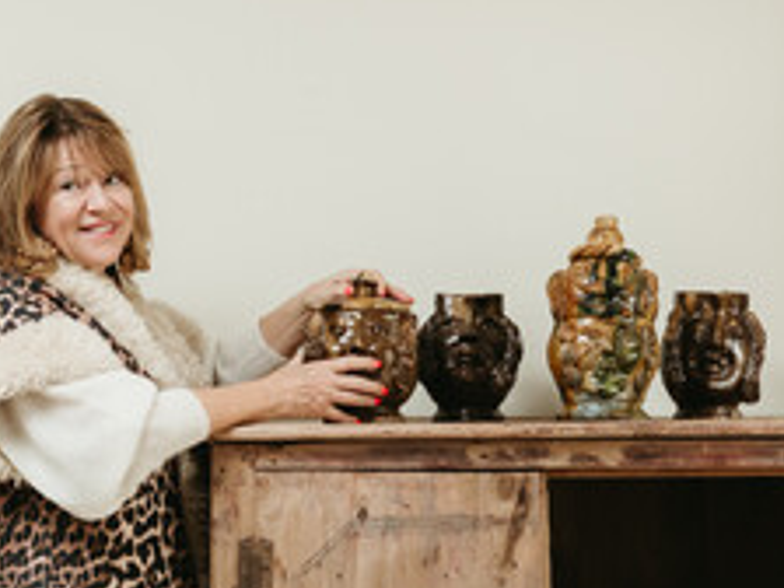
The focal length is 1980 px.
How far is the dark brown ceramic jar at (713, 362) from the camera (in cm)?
285.9
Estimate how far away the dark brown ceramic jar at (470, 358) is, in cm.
288.5
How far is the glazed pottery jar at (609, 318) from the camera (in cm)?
284.4
